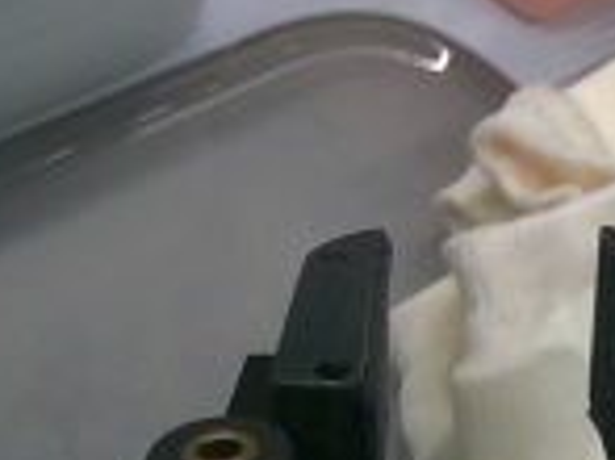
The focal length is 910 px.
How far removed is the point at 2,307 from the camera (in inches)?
6.16

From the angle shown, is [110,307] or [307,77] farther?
[307,77]

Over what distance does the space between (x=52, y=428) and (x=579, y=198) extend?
88mm

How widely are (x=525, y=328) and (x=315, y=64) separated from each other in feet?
0.342

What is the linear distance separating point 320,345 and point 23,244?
100 mm

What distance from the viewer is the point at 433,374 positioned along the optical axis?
13.1 cm

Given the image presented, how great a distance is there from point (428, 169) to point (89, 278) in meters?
0.070

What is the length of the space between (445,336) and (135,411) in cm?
5.2

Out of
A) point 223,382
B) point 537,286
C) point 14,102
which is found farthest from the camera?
point 14,102

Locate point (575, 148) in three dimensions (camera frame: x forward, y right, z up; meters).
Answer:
(0.137, 0.042, 0.013)

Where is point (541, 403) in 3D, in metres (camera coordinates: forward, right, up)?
(0.106, 0.028, -0.021)

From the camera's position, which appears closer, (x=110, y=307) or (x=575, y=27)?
(x=110, y=307)

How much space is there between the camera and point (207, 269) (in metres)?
0.165

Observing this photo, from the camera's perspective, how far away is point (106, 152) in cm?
18.0

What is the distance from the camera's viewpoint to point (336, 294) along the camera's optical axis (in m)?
0.088

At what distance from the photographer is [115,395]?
149mm

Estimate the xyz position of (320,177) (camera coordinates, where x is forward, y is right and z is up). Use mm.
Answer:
(181, 3, 10)

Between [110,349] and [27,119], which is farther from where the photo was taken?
[27,119]

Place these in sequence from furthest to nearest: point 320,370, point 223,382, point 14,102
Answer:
1. point 14,102
2. point 223,382
3. point 320,370

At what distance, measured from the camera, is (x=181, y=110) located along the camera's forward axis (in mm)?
188

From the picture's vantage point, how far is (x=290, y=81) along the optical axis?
19.7 centimetres

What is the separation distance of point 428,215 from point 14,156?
0.259ft

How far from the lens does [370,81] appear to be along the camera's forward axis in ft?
0.654
